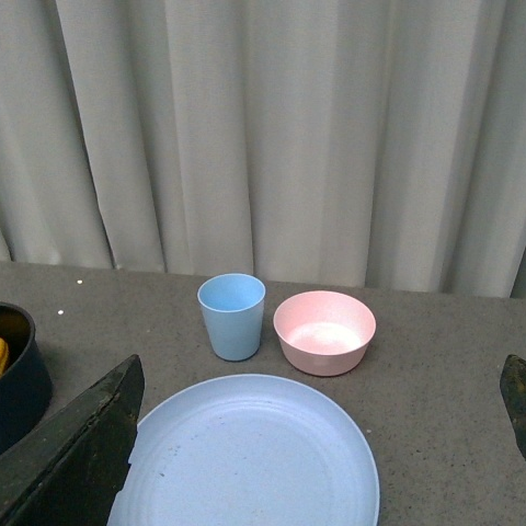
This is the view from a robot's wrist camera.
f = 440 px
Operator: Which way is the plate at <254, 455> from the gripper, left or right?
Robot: left
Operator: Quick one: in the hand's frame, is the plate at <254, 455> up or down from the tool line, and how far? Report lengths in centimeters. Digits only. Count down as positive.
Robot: 27.8
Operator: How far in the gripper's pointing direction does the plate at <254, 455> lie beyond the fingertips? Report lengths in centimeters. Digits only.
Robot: 18.3
